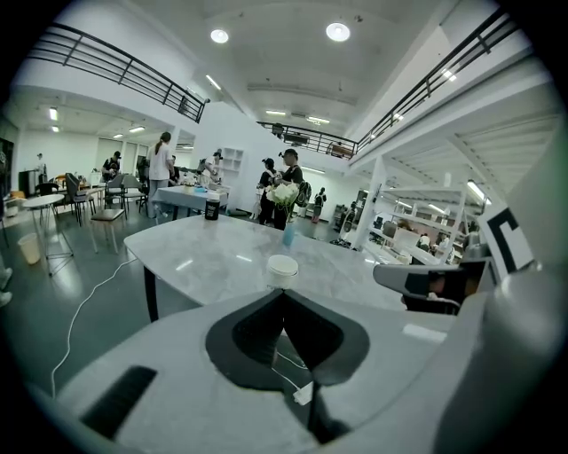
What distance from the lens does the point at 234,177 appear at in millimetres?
3727

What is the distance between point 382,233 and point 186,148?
6.295 metres

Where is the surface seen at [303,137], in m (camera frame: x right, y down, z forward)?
(0.751, -3.413, 4.795)

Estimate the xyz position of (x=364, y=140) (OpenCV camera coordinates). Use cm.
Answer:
(294.9, -305.4, 404.6)

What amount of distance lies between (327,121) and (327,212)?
13.257 ft

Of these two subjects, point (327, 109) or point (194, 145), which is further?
point (327, 109)

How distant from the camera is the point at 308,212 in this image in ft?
18.294

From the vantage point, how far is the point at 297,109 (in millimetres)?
4826

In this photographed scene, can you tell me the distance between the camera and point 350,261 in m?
0.661

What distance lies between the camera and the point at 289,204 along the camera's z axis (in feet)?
2.149

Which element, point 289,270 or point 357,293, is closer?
point 289,270

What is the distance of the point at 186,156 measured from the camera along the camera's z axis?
3.920m

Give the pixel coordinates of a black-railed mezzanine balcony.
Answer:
(125, 66)

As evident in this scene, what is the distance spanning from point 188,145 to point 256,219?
3.859 metres

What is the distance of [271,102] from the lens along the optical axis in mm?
4706

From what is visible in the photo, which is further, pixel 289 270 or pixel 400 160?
pixel 400 160

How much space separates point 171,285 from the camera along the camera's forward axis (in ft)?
0.809

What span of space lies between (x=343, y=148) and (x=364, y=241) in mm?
3963
